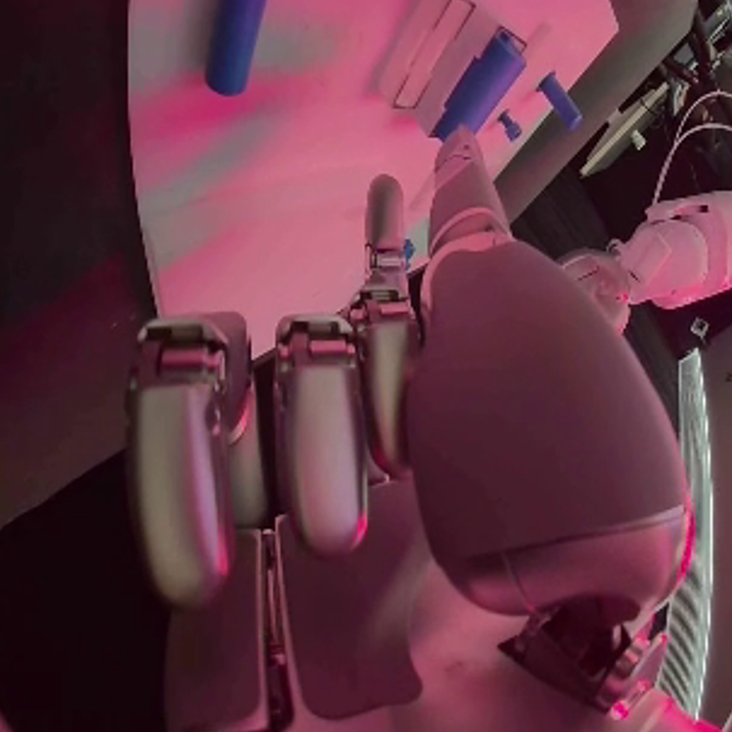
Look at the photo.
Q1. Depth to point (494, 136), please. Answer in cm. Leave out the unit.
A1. 23.6

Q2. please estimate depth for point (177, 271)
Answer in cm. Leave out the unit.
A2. 16.1

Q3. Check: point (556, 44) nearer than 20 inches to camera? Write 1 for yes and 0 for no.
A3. 1

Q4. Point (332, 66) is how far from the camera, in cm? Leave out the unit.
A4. 11.0

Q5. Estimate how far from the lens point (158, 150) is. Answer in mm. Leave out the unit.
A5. 99

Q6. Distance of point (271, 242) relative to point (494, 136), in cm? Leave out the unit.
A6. 19.9

